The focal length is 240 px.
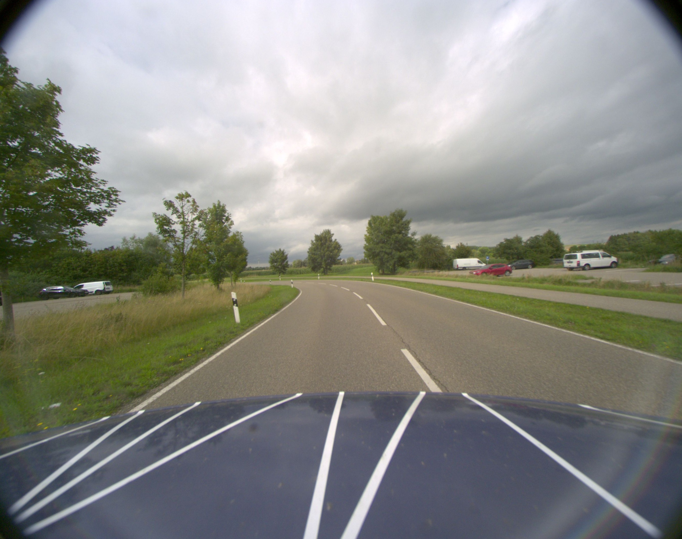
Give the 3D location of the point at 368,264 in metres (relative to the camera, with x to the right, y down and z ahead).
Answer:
(7.97, -2.40, 73.98)

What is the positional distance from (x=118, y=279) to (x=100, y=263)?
3376 millimetres

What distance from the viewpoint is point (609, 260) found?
1020 inches

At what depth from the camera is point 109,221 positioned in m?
6.88

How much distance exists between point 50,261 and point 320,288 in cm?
1926

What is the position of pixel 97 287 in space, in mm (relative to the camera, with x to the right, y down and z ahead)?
(-32806, 2037, 32079)

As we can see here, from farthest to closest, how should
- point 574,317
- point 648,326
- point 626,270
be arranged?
point 626,270
point 574,317
point 648,326

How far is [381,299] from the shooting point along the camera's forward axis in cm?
1231

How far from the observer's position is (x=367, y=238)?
4316 centimetres

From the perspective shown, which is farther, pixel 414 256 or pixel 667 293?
pixel 414 256

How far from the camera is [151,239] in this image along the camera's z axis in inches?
1849

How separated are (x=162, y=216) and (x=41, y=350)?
28.1 ft

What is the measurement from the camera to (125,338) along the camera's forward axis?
6.75 metres

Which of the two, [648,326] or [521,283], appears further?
[521,283]

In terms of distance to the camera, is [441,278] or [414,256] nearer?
[441,278]

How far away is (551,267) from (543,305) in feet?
106

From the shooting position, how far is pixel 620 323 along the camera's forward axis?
22.4 feet

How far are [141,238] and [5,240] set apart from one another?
5352cm

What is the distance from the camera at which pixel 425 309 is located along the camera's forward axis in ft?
29.6

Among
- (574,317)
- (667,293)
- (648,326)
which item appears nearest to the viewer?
(648,326)

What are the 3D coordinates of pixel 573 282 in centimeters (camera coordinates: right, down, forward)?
(1430, 66, 1483)

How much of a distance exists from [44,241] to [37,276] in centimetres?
4360

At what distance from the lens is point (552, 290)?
13.0m
